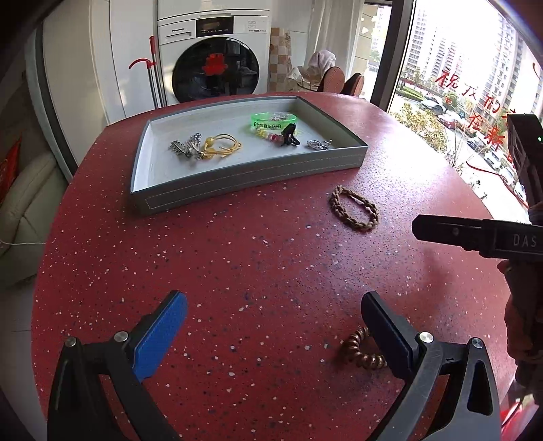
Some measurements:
Where in the image can you see the yellow elastic? -> (221, 148)
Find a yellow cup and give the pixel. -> This image doesn't seem to have a yellow cup in it.
Give the pixel coordinates of a red speckled counter. -> (258, 258)
